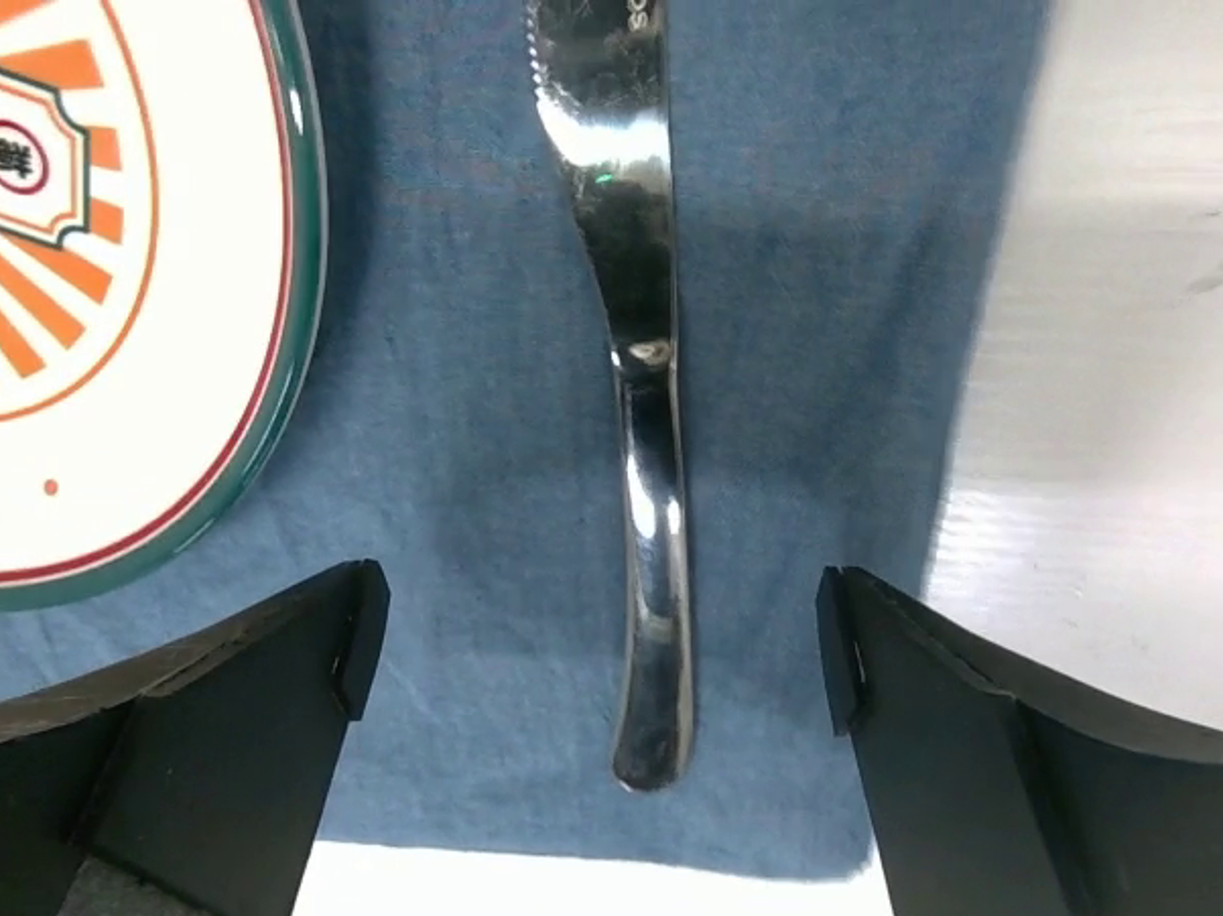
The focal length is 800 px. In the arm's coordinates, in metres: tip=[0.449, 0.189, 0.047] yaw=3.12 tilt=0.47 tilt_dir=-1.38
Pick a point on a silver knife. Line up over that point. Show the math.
Silver knife: pixel (596, 49)
Where the gripper would land: (610, 540)
Error right in the picture ≈ -0.002 m
Error up in the picture ≈ 0.089 m
Picture right, in the arm's axes = (cos(yaw), sin(yaw)) = (cos(3.12), sin(3.12)) = (-1.000, 0.022)
Picture up, in the arm's axes = (-sin(yaw), cos(yaw)) = (-0.022, -1.000)
Move = error right × picture right + error up × picture up = -0.002 × (-1.000, 0.022) + 0.089 × (-0.022, -1.000) = (0.000, -0.089) m
New position = tip + move = (0.449, 0.189) + (0.000, -0.089) = (0.449, 0.100) m
Distance to move = √(0.000² + (-0.089)²) = 0.089 m
Already lined up (within 0.02 m)? 0.089 ≥ 0.02, so no
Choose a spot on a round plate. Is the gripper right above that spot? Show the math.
Round plate: pixel (145, 208)
Where the gripper would land: (610, 540)
Error right in the picture ≈ -0.084 m
Error up in the picture ≈ 0.064 m
Picture right, in the arm's axes = (cos(yaw), sin(yaw)) = (cos(3.12), sin(3.12)) = (-1.000, 0.022)
Picture up, in the arm's axes = (-sin(yaw), cos(yaw)) = (-0.022, -1.000)
Move = error right × picture right + error up × picture up = -0.084 × (-1.000, 0.022) + 0.064 × (-0.022, -1.000) = (0.083, -0.066) m
New position = tip + move = (0.449, 0.189) + (0.083, -0.066) = (0.532, 0.123) m
Distance to move = √(0.083² + (-0.066)²) = 0.106 m
Lined up (within 0.02 m)? 0.106 ≥ 0.02, so no
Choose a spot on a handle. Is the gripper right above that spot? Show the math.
Handle: pixel (655, 732)
Where the gripper would land: (610, 540)
Error right in the picture ≈ 0.010 m
Error up in the picture ≈ -0.050 m
Picture right, in the arm's axes = (cos(yaw), sin(yaw)) = (cos(3.12), sin(3.12)) = (-1.000, 0.022)
Picture up, in the arm's axes = (-sin(yaw), cos(yaw)) = (-0.022, -1.000)
Move = error right × picture right + error up × picture up = 0.010 × (-1.000, 0.022) + (-0.050) × (-0.022, -1.000) = (-0.009, 0.050) m
New position = tip + move = (0.449, 0.189) + (-0.009, 0.050) = (0.440, 0.239) m
Distance to move = √((-0.009)² + 0.050²) = 0.051 m
Lined up (within 0.02 m)? 0.051 ≥ 0.02, so no
